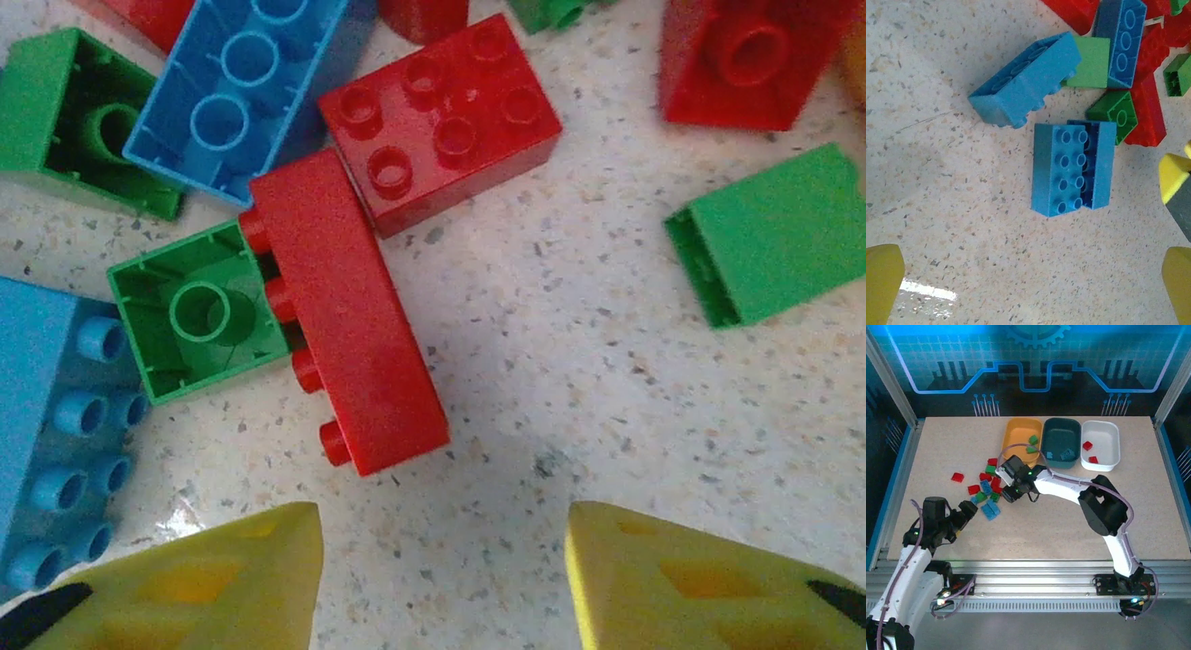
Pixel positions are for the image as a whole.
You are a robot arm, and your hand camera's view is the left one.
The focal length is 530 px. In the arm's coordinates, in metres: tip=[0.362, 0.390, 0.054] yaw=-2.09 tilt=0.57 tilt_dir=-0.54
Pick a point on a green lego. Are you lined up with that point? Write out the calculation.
Green lego: pixel (197, 322)
Where the gripper would land: (439, 487)
Gap right in the image ≈ -0.056 m
Gap up in the image ≈ 0.040 m
Image right, in the arm's axes = (cos(yaw), sin(yaw)) = (cos(-2.09), sin(-2.09)) = (-0.496, -0.868)
Image up, in the arm's axes = (-sin(yaw), cos(yaw)) = (0.868, -0.496)
Move = gap right × image right + gap up × image up = -0.056 × (-0.496, -0.868) + 0.040 × (0.868, -0.496) = (0.062, 0.029) m
Target = tip + move = (0.362, 0.390) + (0.062, 0.029) = (0.424, 0.419) m
Distance to move = √(0.062² + 0.029²) = 0.068 m
Lined up (within 0.02 m)? 0.068 ≥ 0.02, so no
